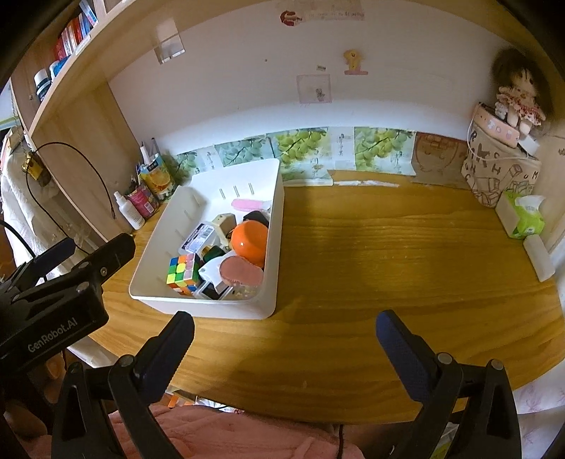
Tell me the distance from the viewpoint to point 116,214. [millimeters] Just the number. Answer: 482
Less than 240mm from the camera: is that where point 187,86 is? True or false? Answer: False.
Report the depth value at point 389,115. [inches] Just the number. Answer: 15.5
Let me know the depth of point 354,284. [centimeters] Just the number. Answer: 32.4
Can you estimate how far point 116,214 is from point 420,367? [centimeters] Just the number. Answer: 69.7
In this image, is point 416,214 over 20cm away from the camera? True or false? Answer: True.
